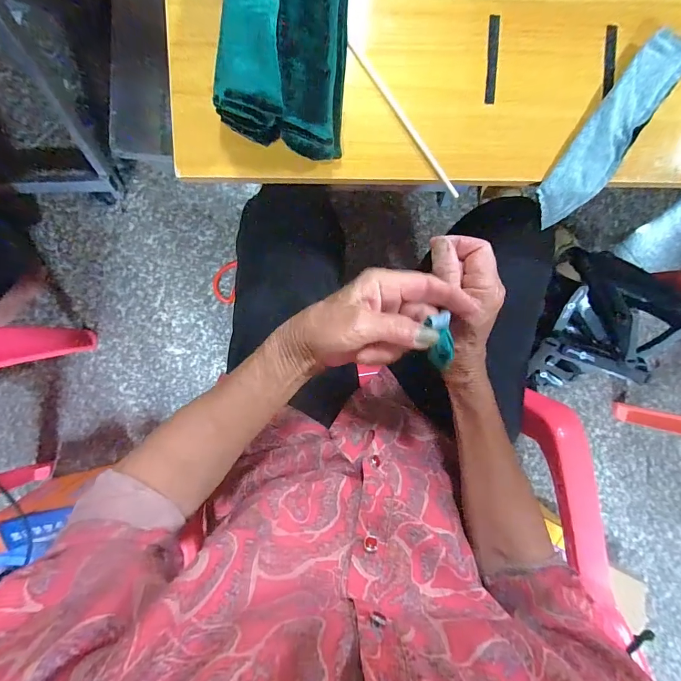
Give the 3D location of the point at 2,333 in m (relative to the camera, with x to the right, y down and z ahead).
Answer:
(-0.584, -0.012, 0.642)

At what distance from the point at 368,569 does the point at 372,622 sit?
65mm

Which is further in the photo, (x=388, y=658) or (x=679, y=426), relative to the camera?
(x=679, y=426)

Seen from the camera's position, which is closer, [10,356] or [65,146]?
[10,356]

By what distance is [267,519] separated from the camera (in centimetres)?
27.3

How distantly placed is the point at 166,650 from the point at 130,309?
0.771 metres

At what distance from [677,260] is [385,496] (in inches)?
40.91

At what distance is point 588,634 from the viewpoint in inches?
10.27

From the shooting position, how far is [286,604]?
0.229m

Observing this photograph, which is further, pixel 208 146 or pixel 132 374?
pixel 132 374

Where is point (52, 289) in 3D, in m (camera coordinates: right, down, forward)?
(-0.626, -0.110, 0.809)

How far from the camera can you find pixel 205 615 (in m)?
0.212

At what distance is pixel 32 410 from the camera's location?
0.812m

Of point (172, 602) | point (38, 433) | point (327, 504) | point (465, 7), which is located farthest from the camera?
point (38, 433)

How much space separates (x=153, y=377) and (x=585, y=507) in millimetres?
819

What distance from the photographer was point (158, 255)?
0.824 metres

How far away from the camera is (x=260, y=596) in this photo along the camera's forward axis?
0.240 metres

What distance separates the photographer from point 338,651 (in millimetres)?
196

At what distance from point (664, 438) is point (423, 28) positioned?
106.5 centimetres

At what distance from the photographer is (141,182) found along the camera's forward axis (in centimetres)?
79.9

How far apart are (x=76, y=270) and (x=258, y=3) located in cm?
74.4

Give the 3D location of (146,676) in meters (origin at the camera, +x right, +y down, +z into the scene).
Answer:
(-0.091, 0.158, 0.171)

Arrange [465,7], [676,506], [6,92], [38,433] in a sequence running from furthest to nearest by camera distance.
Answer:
[676,506] > [38,433] > [6,92] > [465,7]
